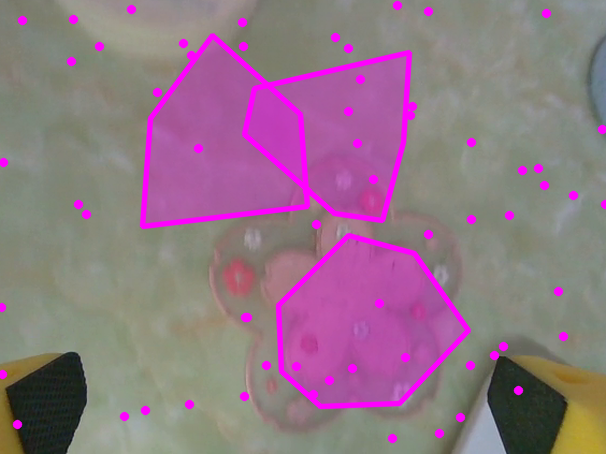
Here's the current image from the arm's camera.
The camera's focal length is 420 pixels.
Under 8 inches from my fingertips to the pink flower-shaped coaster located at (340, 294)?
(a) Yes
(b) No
a
